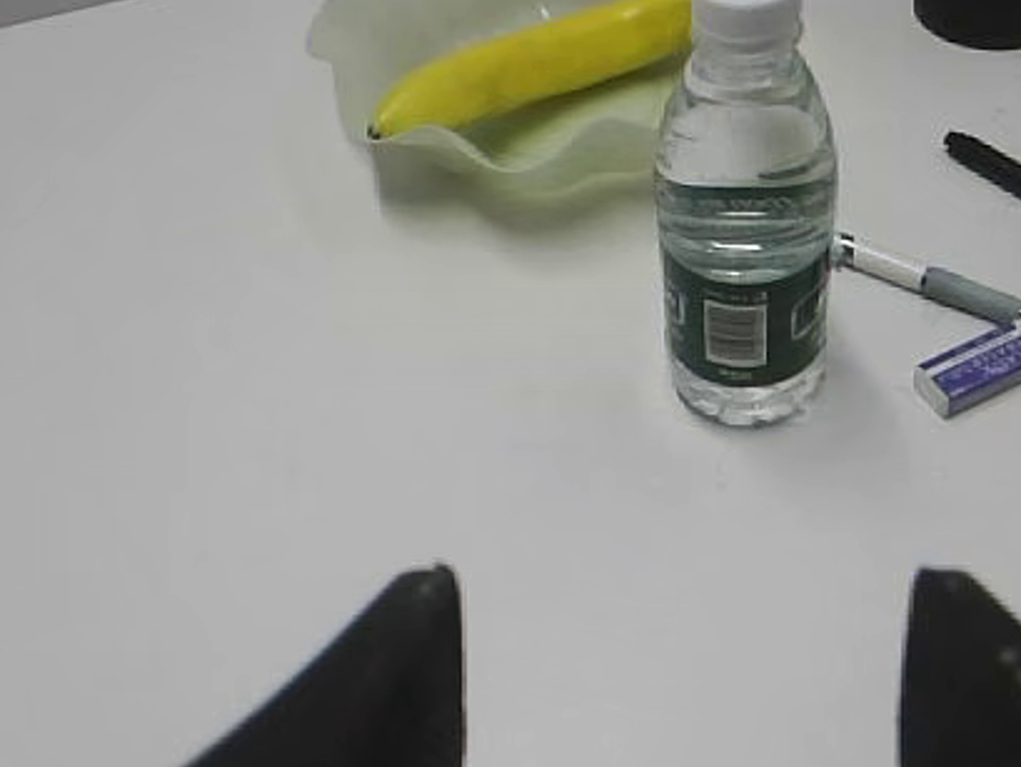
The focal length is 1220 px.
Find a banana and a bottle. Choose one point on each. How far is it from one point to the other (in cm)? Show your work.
Banana: at (565, 53), depth ≈ 55.5 cm
Bottle: at (747, 141), depth ≈ 36.0 cm
Difference across the image ≈ 9.6 cm
Depth difference = 55.5 − 36.0 = 19.5 cm
Distance = √(difference across the image² + depth difference²) = √(9.6² + 19.5²) = 21.7 cm
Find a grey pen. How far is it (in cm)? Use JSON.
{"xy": [932, 283], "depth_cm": 48.1}
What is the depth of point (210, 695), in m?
0.388
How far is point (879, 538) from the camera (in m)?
0.412
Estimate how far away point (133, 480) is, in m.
0.447
